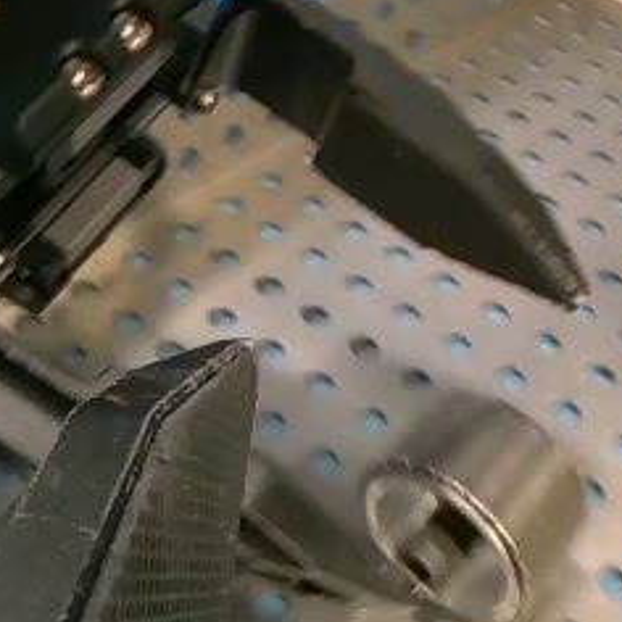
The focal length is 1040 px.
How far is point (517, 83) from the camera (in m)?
0.332
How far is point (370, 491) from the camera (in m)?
0.182
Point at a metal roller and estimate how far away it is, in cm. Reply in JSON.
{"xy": [478, 502], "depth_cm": 16.8}
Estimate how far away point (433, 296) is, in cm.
25.3
